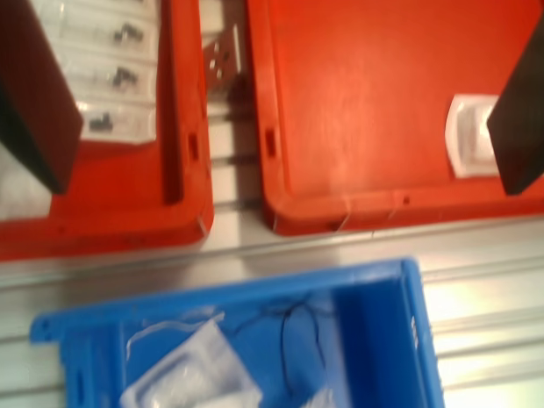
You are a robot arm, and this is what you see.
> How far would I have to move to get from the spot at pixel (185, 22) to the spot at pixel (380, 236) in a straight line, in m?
Just about 0.232 m.
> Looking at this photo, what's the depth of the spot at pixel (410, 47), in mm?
Roughly 488 mm from the viewpoint.
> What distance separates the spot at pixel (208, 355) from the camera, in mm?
Close to 413 mm.
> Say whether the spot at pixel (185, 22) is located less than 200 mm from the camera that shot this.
no
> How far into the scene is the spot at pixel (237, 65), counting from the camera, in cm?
It's roughly 44.0 cm from the lens.
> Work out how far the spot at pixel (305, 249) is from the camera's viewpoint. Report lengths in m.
Estimated at 0.445 m.
